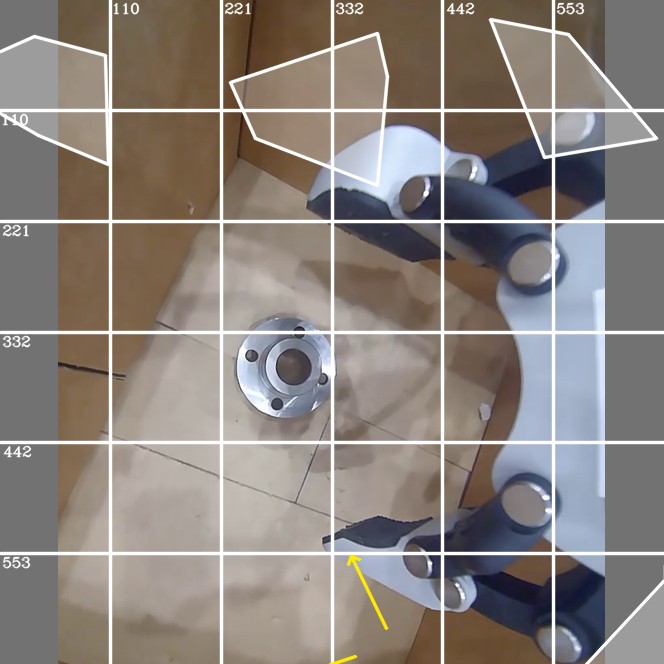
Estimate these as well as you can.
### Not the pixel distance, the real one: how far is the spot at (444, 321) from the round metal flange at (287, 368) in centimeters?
11.1

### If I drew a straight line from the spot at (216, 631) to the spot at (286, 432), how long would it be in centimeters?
11.0

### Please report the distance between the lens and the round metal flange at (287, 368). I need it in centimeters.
16.6

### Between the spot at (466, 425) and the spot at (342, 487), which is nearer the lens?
spot at (342, 487)

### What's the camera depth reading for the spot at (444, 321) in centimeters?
21.4

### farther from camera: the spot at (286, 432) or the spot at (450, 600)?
spot at (286, 432)

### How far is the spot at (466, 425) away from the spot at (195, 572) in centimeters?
18.4

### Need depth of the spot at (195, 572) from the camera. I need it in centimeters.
14.0

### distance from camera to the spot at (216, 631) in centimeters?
13.8

